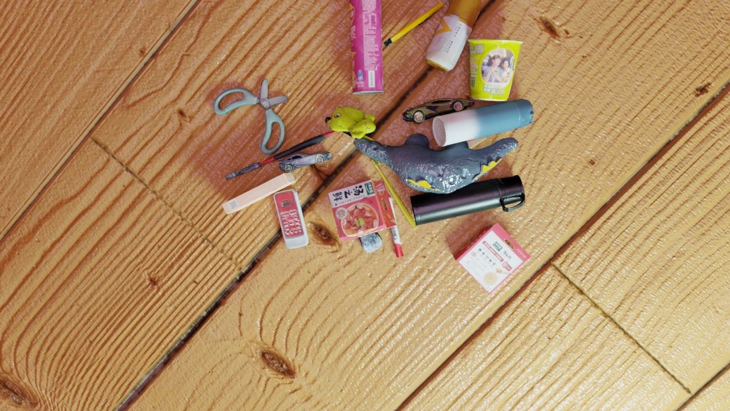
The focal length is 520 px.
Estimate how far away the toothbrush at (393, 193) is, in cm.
119.0
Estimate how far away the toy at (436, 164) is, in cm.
113.2
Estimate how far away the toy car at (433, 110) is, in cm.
113.6
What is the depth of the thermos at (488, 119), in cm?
110.8
